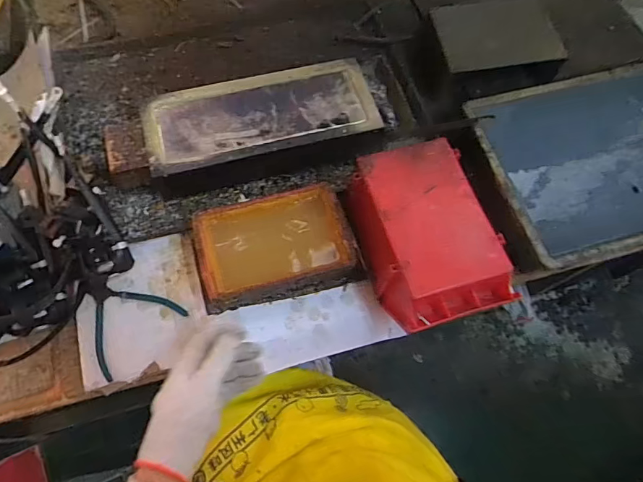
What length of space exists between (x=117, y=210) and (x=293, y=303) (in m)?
0.308

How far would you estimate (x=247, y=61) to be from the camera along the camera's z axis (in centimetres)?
80.6

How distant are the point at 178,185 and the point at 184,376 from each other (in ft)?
1.161

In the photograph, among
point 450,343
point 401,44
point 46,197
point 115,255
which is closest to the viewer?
point 115,255

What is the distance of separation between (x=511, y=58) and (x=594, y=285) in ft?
4.133

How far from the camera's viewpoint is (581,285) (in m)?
1.670

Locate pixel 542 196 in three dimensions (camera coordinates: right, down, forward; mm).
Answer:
(524, -106, 1041)

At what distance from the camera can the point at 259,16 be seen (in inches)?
33.51

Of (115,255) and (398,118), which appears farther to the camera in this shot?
(398,118)

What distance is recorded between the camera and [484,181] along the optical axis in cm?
70.7

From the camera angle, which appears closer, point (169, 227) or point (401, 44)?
point (169, 227)

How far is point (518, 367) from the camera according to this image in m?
1.580

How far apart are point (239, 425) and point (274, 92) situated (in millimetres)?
485

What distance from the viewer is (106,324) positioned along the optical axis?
59.4cm

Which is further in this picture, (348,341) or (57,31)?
(57,31)

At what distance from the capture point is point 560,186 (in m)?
0.934

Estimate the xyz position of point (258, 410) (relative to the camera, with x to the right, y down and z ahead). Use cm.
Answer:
(-8.4, 22.6, 57.4)

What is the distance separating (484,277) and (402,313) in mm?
113

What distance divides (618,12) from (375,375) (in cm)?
118.2

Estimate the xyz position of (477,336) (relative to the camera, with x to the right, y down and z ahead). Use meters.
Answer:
(0.569, 0.350, 1.597)

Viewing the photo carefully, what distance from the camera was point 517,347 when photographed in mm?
1603

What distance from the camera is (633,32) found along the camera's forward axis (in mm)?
821

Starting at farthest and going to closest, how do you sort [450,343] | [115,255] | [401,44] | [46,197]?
[450,343]
[401,44]
[46,197]
[115,255]
